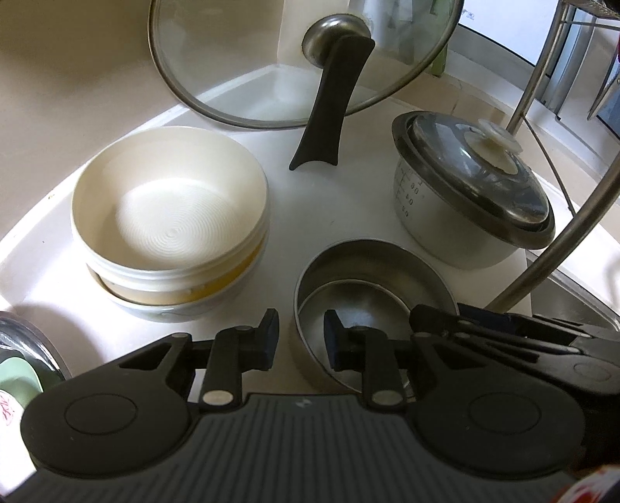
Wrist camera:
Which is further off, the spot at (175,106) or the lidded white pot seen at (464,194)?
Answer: the spot at (175,106)
